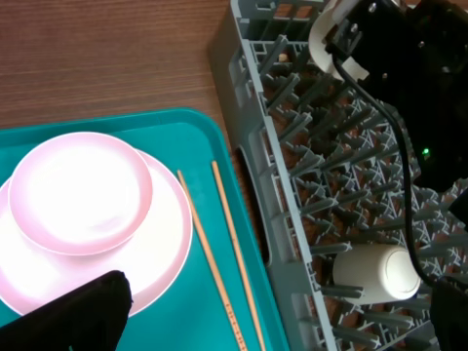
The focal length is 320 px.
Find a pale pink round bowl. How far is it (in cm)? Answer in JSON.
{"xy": [80, 191], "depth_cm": 33.6}
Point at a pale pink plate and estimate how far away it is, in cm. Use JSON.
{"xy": [32, 274], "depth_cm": 30.4}
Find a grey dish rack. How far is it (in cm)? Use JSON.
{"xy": [312, 137], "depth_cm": 46.8}
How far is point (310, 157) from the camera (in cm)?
43.8
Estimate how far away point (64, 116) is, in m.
0.35
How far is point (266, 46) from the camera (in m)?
0.46
